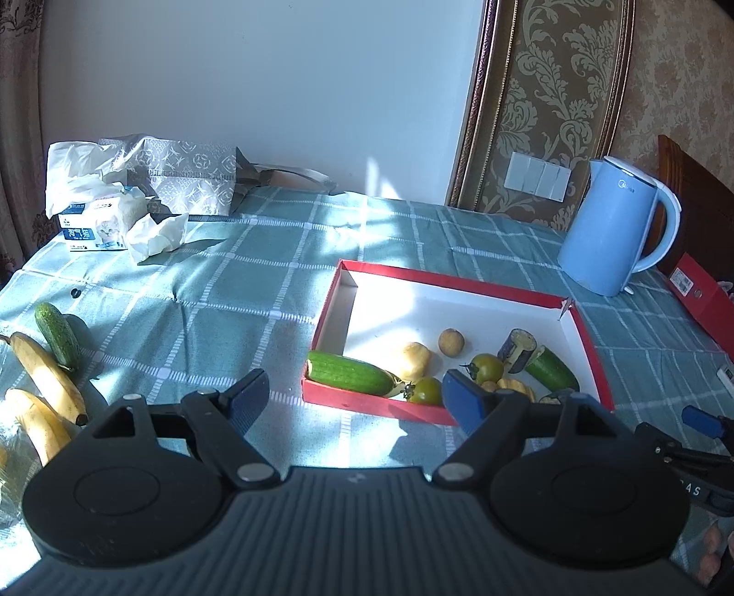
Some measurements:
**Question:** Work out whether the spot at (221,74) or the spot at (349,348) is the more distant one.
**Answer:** the spot at (221,74)

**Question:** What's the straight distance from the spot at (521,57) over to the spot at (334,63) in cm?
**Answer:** 41.4 cm

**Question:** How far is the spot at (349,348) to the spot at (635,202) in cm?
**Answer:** 51.9 cm

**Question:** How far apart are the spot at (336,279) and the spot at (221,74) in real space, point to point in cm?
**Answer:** 63.8 cm

